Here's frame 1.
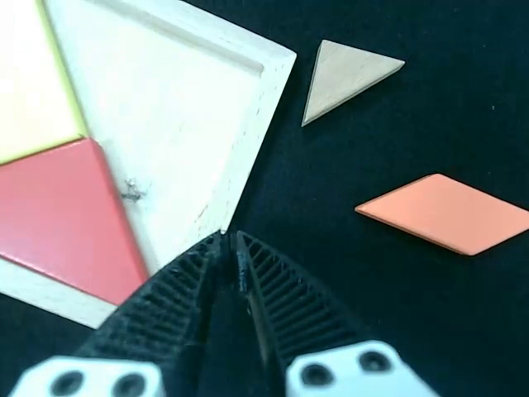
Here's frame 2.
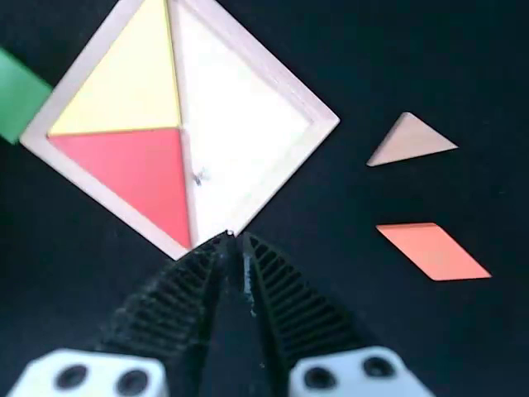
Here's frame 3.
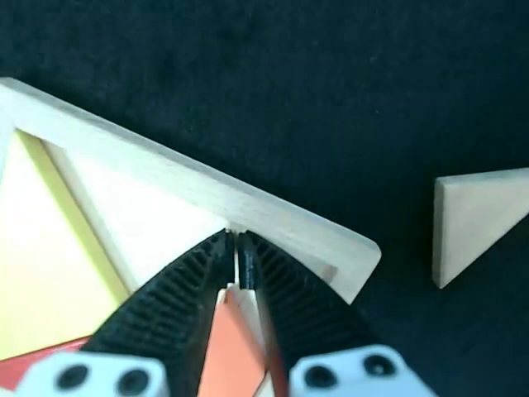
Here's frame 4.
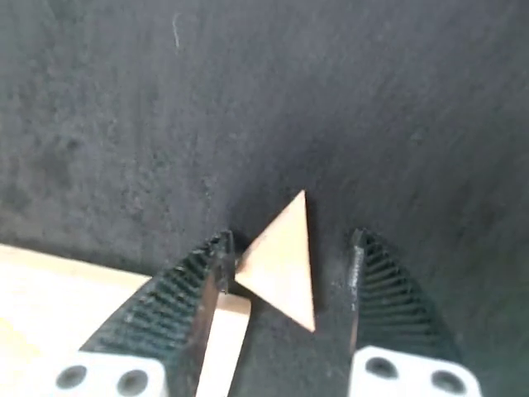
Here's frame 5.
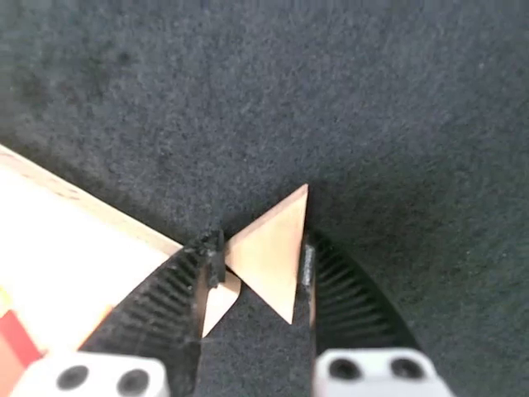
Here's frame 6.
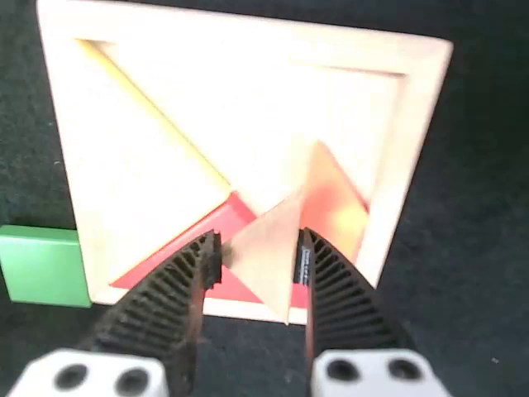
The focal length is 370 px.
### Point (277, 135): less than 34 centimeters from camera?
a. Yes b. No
a.

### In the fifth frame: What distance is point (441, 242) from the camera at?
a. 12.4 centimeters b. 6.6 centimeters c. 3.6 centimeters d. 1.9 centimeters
a.

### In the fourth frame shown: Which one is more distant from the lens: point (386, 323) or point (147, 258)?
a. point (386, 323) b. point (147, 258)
b.

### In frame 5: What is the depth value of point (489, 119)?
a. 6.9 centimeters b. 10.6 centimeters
b.

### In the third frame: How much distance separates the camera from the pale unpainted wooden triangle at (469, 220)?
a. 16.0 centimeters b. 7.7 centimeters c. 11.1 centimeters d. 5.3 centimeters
c.

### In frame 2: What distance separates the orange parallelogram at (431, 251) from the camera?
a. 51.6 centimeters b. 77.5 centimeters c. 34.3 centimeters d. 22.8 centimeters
d.

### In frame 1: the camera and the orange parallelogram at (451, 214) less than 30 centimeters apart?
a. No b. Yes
b.

